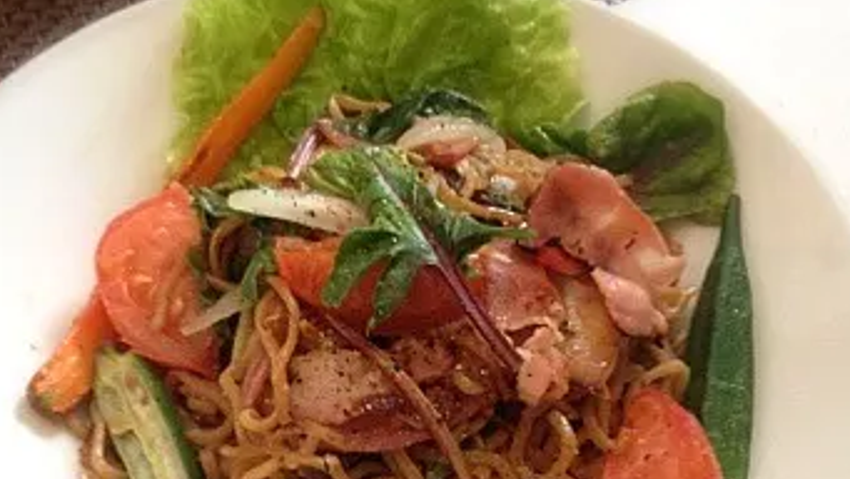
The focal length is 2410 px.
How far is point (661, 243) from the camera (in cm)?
58.7
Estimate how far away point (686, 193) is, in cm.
59.7
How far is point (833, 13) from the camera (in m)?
0.717
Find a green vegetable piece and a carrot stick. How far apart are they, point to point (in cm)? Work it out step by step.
Green vegetable piece: at (377, 16), depth ≈ 63.3 cm
Carrot stick: at (253, 106), depth ≈ 61.7 cm
Difference in the image plane ≈ 4.1 cm
Depth difference = 63.3 - 61.7 = 1.6 cm
Total distance = sqrt(difference in the image plane^2 + depth difference^2) = sqrt(4.1^2 + 1.6^2) = 4.4 cm
